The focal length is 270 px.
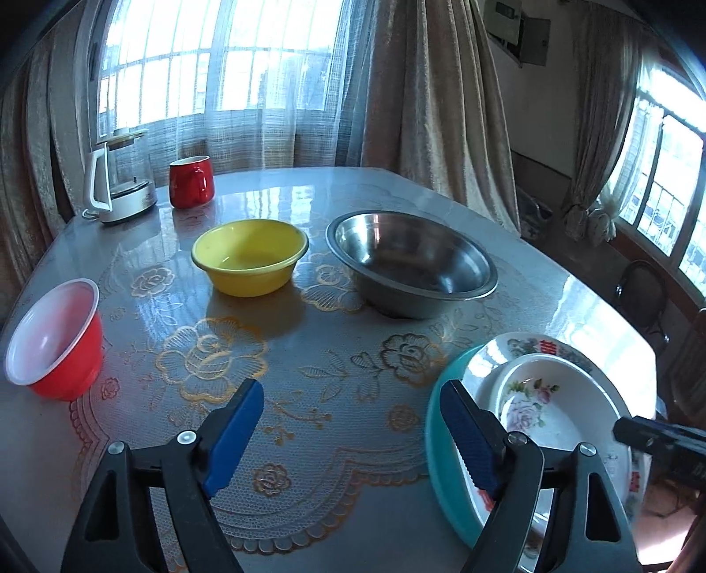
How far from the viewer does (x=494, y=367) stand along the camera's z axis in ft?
0.535

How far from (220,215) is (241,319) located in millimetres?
254

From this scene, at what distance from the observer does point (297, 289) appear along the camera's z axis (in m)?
0.258

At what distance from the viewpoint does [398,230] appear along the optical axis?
0.300 metres

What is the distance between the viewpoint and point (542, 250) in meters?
1.753

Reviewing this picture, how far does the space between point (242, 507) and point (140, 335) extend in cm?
16.6

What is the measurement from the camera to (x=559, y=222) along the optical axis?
154.5 cm

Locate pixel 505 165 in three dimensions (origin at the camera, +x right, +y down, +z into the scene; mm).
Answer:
(793, -733, 1091)

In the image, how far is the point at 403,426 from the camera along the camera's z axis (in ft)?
0.533

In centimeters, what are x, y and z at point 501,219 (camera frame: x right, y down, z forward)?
(80.7, -47.1, 123.5)

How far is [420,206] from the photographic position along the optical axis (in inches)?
21.19

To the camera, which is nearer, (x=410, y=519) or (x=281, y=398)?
(x=410, y=519)

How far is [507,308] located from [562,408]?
0.497 feet

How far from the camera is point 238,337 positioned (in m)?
0.202

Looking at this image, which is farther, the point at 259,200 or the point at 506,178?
the point at 506,178

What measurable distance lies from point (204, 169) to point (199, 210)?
72mm

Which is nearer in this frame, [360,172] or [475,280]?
[475,280]

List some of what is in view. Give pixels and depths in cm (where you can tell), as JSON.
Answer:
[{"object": "teal plate", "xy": [437, 445]}, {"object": "kettle", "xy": [122, 181]}, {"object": "red bowl", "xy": [55, 340]}, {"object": "steel bowl", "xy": [413, 265], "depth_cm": 30.5}, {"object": "yellow bowl", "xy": [250, 256], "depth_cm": 27.7}]
